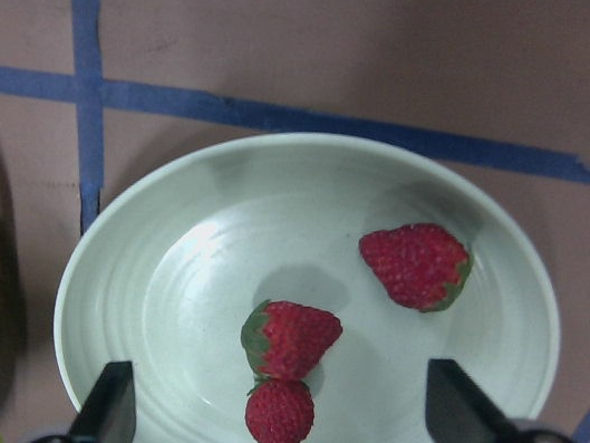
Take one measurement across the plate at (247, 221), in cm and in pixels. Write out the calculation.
Actual size ~ 18.6 cm
Opposite edges: (55, 323), (558, 323)
Size in the image = 558 - 55 = 503 px
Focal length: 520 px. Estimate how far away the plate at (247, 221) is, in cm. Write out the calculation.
Depth = focal length * actual size / size in the image = 520 * 18.6 / 503 = 19.2 cm
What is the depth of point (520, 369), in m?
0.208
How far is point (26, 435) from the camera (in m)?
0.281
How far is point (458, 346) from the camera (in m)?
0.216
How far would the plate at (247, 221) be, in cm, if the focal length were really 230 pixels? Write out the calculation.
Depth = focal length * actual size / size in the image = 230 * 18.6 / 503 = 8.5 cm
